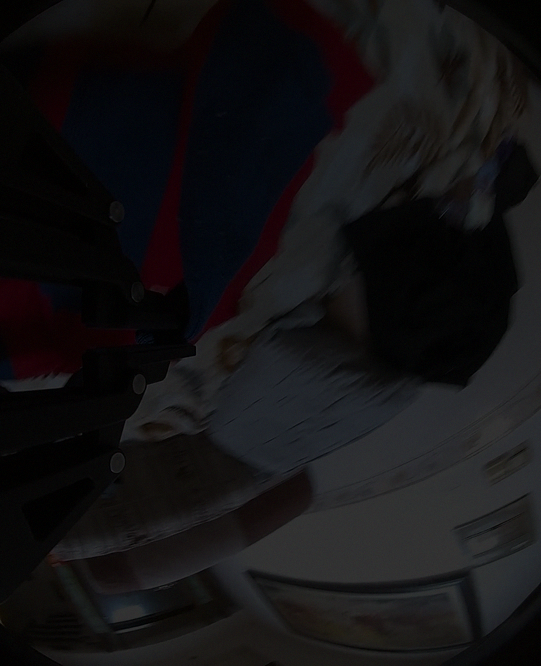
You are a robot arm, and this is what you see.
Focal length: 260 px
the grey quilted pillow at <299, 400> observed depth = 52 centimetres
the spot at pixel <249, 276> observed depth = 34 centimetres
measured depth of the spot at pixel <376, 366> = 49 centimetres
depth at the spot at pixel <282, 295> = 42 centimetres
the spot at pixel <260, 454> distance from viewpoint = 75 centimetres
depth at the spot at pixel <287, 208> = 26 centimetres
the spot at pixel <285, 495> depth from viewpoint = 90 centimetres
